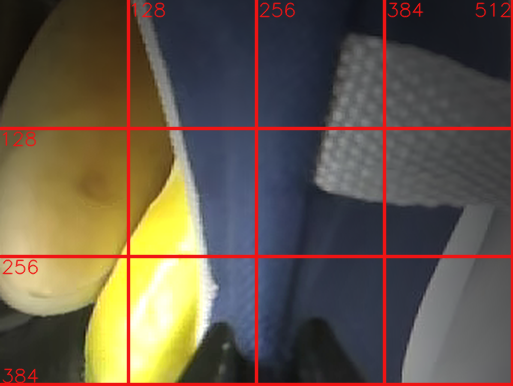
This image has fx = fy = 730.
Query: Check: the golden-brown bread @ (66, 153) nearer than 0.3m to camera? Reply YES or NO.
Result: YES.
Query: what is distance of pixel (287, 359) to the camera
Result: 0.103m.
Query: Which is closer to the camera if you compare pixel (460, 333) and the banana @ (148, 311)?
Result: The banana @ (148, 311).
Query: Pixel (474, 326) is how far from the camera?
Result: 0.250m.
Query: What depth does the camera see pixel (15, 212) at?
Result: 0.204m.
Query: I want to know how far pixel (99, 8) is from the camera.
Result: 0.227m.
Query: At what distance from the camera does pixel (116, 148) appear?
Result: 0.213m.
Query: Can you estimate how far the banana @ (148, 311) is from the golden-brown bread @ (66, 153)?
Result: 0.051m.
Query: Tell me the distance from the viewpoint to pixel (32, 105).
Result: 0.214m.
